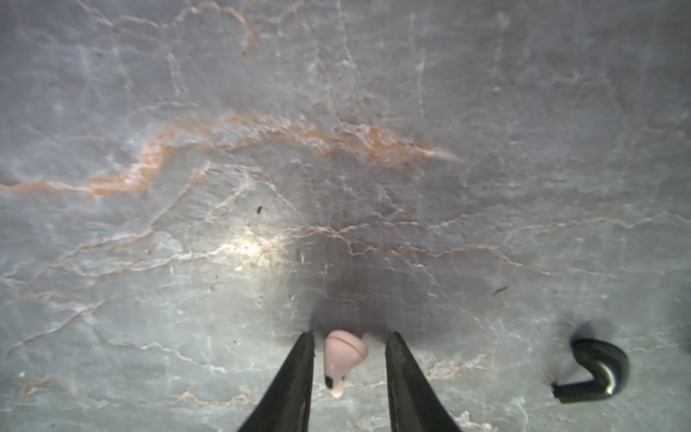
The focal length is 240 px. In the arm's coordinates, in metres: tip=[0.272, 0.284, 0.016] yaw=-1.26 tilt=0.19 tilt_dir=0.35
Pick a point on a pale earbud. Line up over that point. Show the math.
Pale earbud: at (346, 351)
Spot straight below the gripper: (346, 344)
Offset right in the image ≈ 0.000 m
Offset up in the image ≈ -0.003 m
Image right, in the arm's axes = (cos(yaw), sin(yaw)) = (cos(-1.26), sin(-1.26)) = (0.306, -0.952)
Image up, in the arm's axes = (-sin(yaw), cos(yaw)) = (0.952, 0.306)
Move = offset right × image right + offset up × image up = 0.000 × (0.306, -0.952) + (-0.003) × (0.952, 0.306) = (-0.003, -0.001) m
Target = tip + move = (0.272, 0.284) + (-0.003, -0.001) = (0.269, 0.283) m
Length of the move = √((-0.003)² + (-0.001)²) = 0.003 m
Lined up before moving (within 0.02 m)? 0.003 < 0.02, so yes
